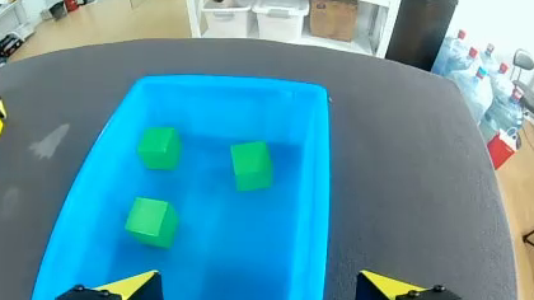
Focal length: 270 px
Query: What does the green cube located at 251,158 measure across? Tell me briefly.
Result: The green cube located at 251,158 is roughly 2.9 centimeters across.
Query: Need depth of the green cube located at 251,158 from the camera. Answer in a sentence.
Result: Seen from the camera, the green cube located at 251,158 lies at a depth of 21.4 centimeters.
